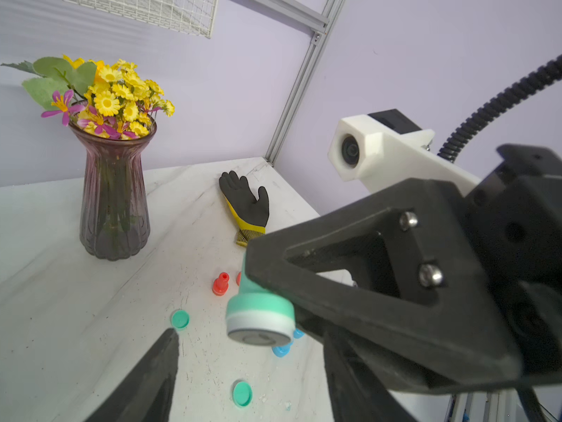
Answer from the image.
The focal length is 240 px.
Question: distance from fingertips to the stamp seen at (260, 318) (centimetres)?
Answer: Approx. 1.8 centimetres

